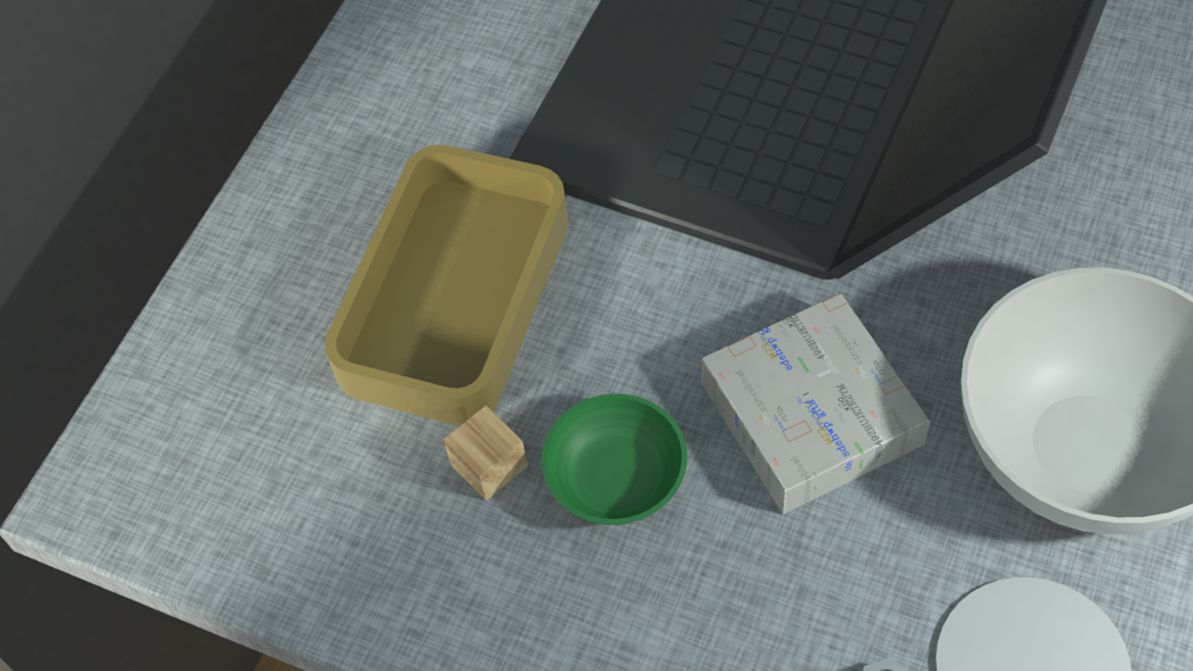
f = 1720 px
| camera depth of the tray at column 448, row 284 (mm) | 1031 |
| the block at column 486, row 452 camera depth (mm) | 939 |
| the point at column 546, row 194 camera range (mm) | 1047 |
| distance between the bowl at column 614, row 458 and the point at column 975, row 47 (mm) | 322 |
